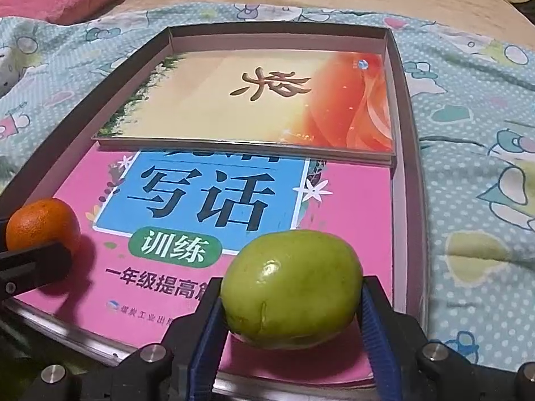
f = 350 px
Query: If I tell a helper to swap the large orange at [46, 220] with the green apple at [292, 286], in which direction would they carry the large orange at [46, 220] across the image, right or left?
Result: right
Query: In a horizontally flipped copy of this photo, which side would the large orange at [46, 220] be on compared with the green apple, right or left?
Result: right
